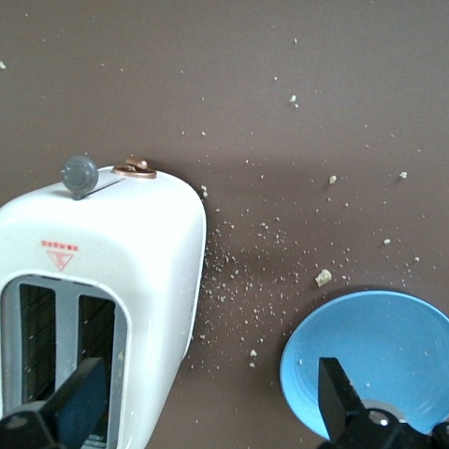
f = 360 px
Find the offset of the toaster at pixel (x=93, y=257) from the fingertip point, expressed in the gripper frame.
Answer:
Looks like 78 mm to the left, 39 mm up and 63 mm forward.
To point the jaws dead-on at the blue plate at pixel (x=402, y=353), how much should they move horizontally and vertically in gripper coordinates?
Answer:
To center the blue plate at pixel (x=402, y=353) on the tool axis, the gripper moves 194 mm to the right and 96 mm down.
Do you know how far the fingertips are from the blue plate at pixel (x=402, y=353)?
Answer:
Something like 313 mm.
